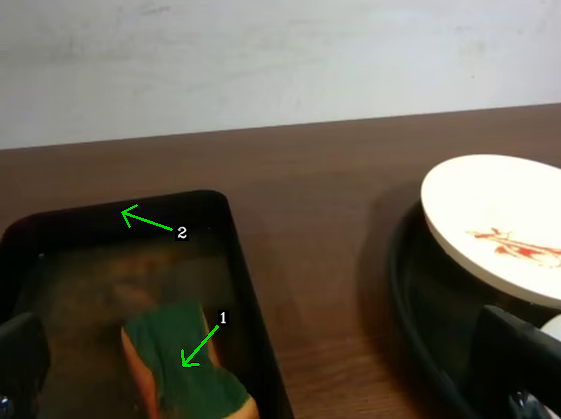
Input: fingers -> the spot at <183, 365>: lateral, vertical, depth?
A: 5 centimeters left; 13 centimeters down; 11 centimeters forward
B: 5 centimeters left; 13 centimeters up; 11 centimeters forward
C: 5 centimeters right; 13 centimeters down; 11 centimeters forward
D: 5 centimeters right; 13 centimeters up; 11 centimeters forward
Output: A
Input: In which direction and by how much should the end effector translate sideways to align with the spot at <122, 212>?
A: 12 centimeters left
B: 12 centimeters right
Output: A
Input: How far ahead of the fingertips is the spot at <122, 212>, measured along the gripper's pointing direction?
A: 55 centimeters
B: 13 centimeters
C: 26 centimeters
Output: C
